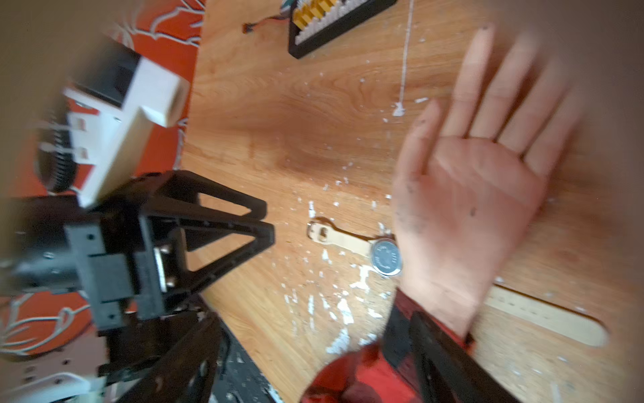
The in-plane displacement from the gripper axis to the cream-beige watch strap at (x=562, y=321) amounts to 0.150 meters right and 0.037 meters down.
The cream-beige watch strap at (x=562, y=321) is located 0.158 meters from the end effector's fingertips.
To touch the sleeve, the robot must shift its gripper 0.040 meters right, 0.088 meters down and 0.027 meters forward.
